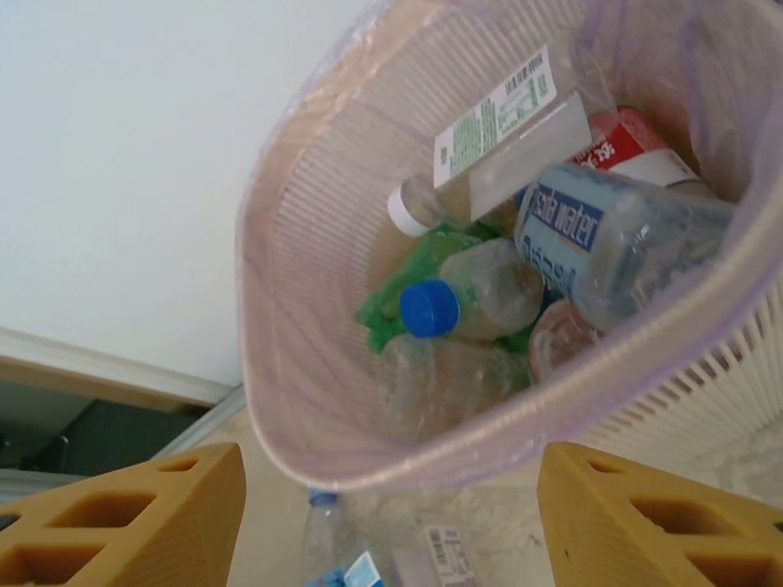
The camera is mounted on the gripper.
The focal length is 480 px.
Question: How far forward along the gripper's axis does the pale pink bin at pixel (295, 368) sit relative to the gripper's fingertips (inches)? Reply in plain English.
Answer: 5.9 in in the pointing direction.

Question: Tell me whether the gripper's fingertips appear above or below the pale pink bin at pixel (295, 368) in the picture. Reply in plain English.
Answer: In the picture, the gripper's fingertips are below the pale pink bin at pixel (295, 368).

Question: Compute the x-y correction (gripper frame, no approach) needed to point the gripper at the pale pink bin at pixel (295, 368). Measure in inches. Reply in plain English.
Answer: It's 2.1 in left and 3.4 in down.

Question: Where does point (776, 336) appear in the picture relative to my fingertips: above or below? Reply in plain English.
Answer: In the picture, point (776, 336) is above the fingertips.

